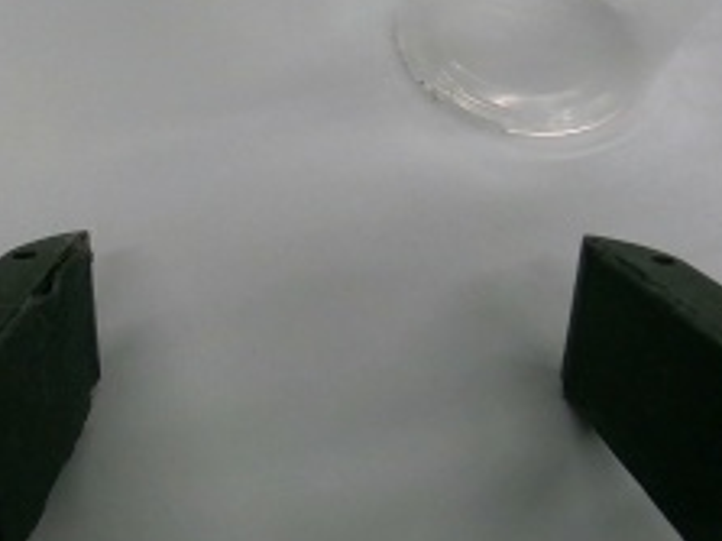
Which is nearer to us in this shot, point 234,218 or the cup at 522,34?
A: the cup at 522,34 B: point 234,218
B
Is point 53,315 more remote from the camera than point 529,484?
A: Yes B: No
B
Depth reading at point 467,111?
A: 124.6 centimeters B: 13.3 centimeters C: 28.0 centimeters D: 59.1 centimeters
B
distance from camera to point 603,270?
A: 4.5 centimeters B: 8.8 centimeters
B
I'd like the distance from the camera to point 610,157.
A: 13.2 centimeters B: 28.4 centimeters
A
